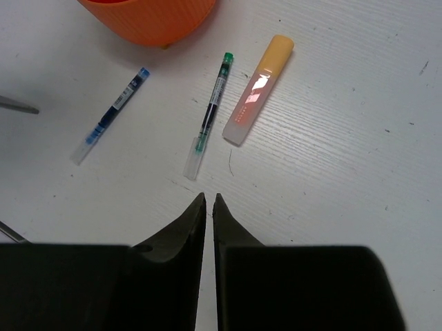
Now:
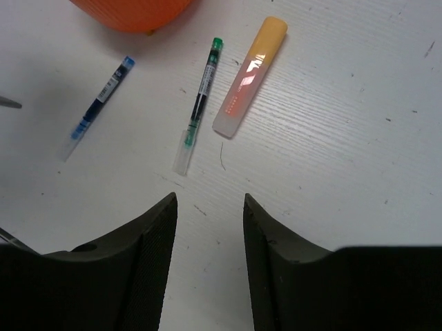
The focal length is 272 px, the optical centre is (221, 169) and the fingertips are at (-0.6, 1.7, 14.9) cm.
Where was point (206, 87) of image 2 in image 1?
[217, 97]
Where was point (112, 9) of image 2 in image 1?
[133, 24]
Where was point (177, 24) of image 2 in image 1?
[191, 39]
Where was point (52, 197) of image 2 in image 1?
[64, 199]
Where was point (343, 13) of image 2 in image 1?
[345, 33]
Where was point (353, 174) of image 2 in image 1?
[354, 181]
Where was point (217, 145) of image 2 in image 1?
[226, 152]
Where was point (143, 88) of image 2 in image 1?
[157, 97]
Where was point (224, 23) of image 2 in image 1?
[235, 39]
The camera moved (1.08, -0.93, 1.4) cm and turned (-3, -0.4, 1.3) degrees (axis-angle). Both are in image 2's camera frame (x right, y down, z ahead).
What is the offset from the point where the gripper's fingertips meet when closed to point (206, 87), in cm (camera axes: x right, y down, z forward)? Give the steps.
Match in image 1: (217, 97)
Lens distortion: small
Without the rotation = (217, 97) rotated by (3, 0.4, -1.3) degrees = (217, 82)
Disparity in x = 217 - 206 = 11 px
Pixels from centre = 217 - 221 = -4 px
Depth = (focal length × move right - pixels from centre × move ahead) / disparity = (272 × 1.08 - (-4) × 1.4) / 11 = (293.76 - (-5.6)) / 11 = 299.36 / 11 = 27.2 cm
Right of the camera = (x - centre x) × depth / focal length = (206 - 221) × 27.2 / 272 = -1.5 cm
Down from the camera = (y - centre y) × depth / focal length = (87 - 169) × 27.2 / 272 = -8.2 cm
From the fingertips = (right, down, depth) - fingertips = (-1.5, -8.2, 27.2) - (-0.6, 1.7, 14.9) = (-0.9, -9.9, 12.3) cm
If I closed now, would that point be between the fingertips? no
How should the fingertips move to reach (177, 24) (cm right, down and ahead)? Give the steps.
Match in image 1: (191, 39)
Lens distortion: small
Without the rotation = (191, 39) rotated by (3, 0.4, -1.3) degrees = (189, 22)
Disparity in x = 189 - 177 = 12 px
Pixels from centre = 189 - 221 = -32 px
Depth = (focal length × move right - pixels from centre × move ahead) / disparity = (272 × 1.08 - (-32) × 1.4) / 12 = (293.76 - (-44.8)) / 12 = 338.56 / 12 = 28.2 cm
Right of the camera ≈ -4.6 cm
Down from the camera ≈ -15.3 cm
From the fingertips = (right, down, depth) - fingertips = (-4.6, -15.3, 28.2) - (-0.6, 1.7, 14.9) = (-4.0, -17.0, 13.3) cm
If I closed now, would that point be between the fingertips? no
